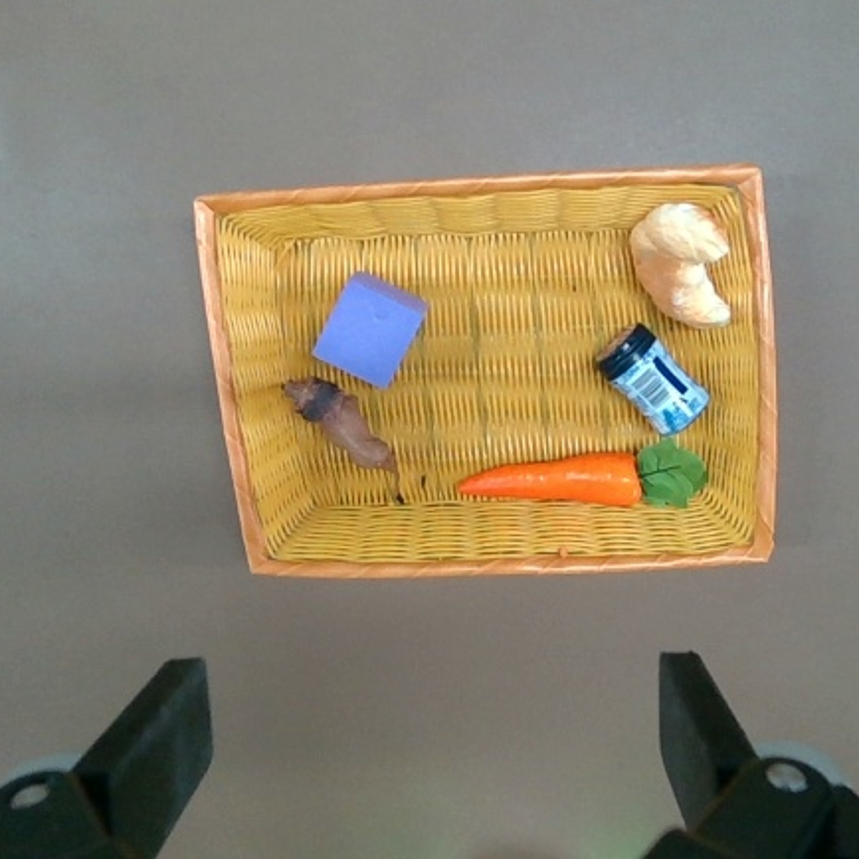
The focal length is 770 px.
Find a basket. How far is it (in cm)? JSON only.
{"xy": [519, 264], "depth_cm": 59.0}
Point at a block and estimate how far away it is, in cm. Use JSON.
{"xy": [375, 319], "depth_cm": 53.9}
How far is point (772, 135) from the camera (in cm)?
57.0
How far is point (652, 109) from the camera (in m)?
0.572
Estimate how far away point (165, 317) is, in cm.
61.7
